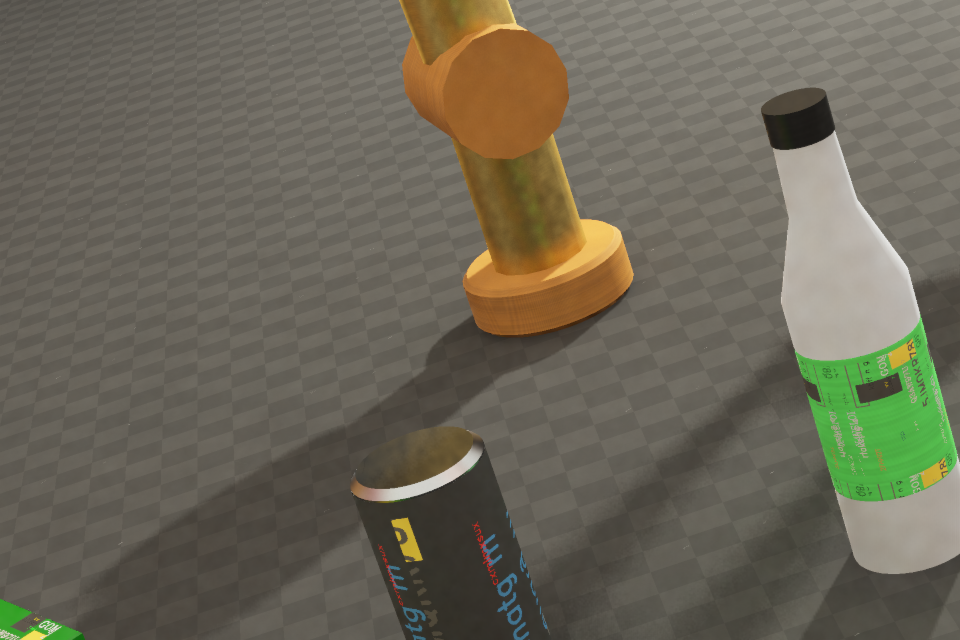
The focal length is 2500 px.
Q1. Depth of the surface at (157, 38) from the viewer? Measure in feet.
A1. I'd say 8.7 feet.

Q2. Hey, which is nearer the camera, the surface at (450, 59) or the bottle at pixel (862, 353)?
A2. The bottle at pixel (862, 353) sits closer.

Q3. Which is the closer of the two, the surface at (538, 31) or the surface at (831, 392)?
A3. The surface at (831, 392) is nearer.

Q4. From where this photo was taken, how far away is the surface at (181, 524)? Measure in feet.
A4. Somewhere near 4.9 feet.

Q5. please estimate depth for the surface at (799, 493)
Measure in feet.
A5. 4.2 feet or so.

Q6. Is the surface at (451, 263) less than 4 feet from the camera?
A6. nope

